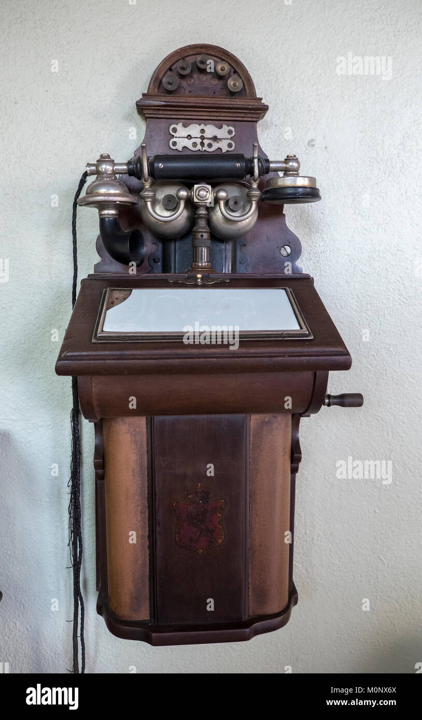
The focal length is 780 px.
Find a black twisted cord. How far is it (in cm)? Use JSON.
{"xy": [75, 481], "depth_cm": 92.8}
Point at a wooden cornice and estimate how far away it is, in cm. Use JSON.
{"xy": [202, 107], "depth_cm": 87.7}
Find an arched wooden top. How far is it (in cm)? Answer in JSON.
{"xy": [201, 88], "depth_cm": 88.6}
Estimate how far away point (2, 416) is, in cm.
94.1
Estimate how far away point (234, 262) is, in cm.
90.6
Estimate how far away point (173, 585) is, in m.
0.858
